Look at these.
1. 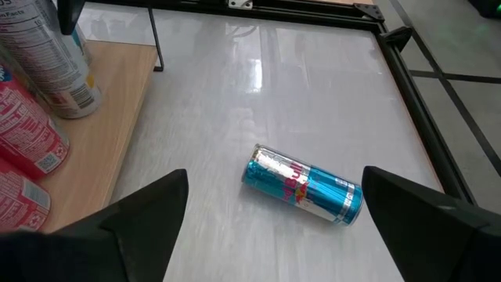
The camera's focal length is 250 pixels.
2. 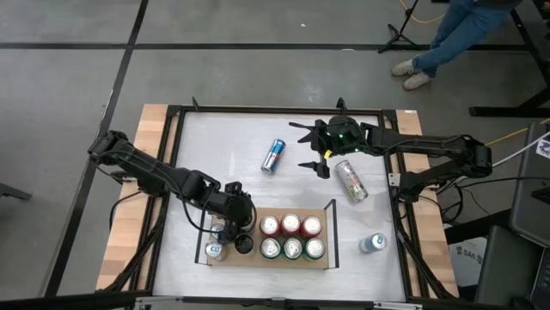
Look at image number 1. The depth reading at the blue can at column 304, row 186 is 29 cm.
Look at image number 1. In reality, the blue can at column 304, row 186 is 5 cm wide.
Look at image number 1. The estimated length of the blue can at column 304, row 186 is 13 cm.
